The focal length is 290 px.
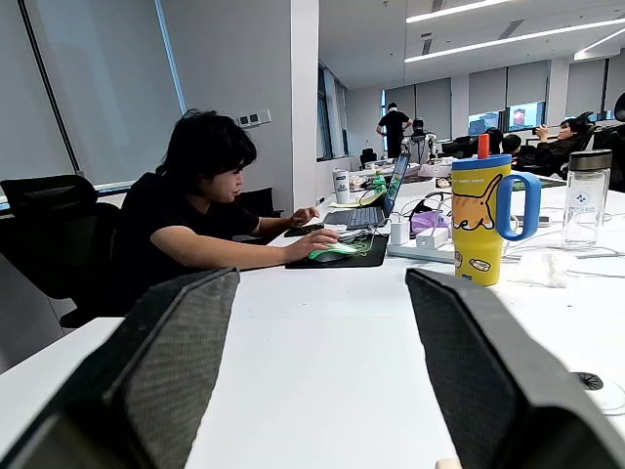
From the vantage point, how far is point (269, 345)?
41.6 cm

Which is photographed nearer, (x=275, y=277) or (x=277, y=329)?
(x=277, y=329)

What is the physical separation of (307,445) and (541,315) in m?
0.357

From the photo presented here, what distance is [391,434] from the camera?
26.3 cm

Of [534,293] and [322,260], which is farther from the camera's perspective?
[322,260]

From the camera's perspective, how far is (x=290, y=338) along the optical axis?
42.6cm

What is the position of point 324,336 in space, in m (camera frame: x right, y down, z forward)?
(0.008, 0.116, 0.421)

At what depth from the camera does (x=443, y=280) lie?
0.252ft

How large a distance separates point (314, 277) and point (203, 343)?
0.570 metres

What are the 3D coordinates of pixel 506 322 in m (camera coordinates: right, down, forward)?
(0.038, 0.014, 0.061)

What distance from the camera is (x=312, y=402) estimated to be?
0.309 m

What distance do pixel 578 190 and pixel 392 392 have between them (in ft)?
1.853

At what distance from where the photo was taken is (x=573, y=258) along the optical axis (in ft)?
1.717

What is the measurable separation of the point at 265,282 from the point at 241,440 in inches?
15.49

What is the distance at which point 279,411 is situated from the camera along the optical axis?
30.2cm

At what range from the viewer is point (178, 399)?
64mm
